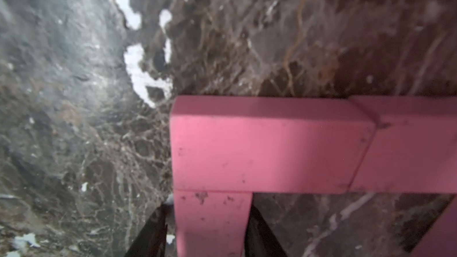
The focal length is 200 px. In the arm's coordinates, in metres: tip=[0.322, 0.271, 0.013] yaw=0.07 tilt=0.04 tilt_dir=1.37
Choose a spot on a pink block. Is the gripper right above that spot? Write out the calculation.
Pink block: at (213, 226)
Going straight down, the gripper lands at: (204, 215)
Gap right in the image ≈ 0.004 m
Gap up in the image ≈ 0.012 m (as if seen from straight overhead; perspective puts the point's pixel below the landing spot)
Image right, in the arm's axes = (cos(yaw), sin(yaw)) = (cos(0.07), sin(0.07)) = (0.998, 0.070)
Image up, in the arm's axes = (-sin(yaw), cos(yaw)) = (-0.070, 0.998)
Move = gap right × image right + gap up × image up = 0.004 × (0.998, 0.070) + 0.012 × (-0.070, 0.998) = (0.003, 0.012) m
New position = tip + move = (0.322, 0.271) + (0.003, 0.012) = (0.325, 0.283) m
Distance to move = √(0.003² + 0.012²) = 0.012 m
Lined up (within 0.02 m)? 0.012 < 0.02, so yes
